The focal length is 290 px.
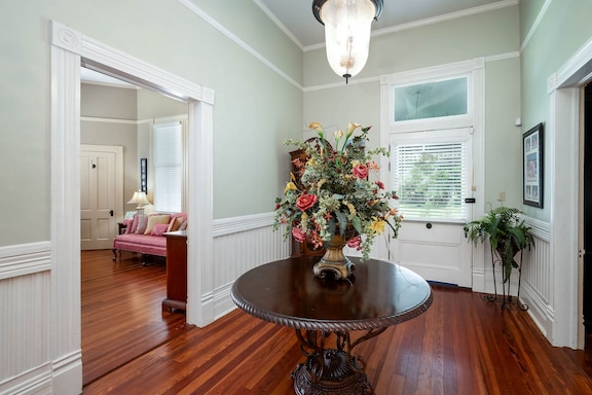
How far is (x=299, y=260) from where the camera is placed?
2283 mm

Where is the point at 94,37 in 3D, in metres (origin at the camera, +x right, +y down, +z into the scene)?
(-1.35, -1.07, 1.99)

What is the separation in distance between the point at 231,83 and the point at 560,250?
3529mm

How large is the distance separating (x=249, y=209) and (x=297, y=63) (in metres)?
2.59

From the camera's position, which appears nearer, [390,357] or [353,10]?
[353,10]

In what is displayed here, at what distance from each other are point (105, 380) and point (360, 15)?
303 centimetres

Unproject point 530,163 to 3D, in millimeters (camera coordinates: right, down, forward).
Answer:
(2558, -374, 3093)

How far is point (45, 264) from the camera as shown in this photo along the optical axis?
5.81 feet

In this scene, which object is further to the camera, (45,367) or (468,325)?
(468,325)

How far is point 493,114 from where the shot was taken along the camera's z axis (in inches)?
144

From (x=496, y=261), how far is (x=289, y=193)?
130 inches

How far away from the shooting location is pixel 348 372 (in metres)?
1.80

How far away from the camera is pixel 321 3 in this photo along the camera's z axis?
193 centimetres

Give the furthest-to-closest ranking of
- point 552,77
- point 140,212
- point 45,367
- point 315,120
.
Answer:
point 140,212 → point 315,120 → point 552,77 → point 45,367

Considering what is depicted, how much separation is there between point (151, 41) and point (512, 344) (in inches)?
155

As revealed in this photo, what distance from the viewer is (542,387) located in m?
1.90

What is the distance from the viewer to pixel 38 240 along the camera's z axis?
174cm

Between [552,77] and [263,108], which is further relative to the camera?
[263,108]

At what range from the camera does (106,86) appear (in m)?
6.84

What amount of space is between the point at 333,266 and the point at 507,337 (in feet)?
6.65

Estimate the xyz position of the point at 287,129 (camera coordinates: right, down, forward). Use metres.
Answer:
(-0.12, -1.02, 4.37)

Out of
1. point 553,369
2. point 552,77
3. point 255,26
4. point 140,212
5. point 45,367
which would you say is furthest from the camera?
point 140,212

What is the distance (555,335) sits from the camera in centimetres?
242
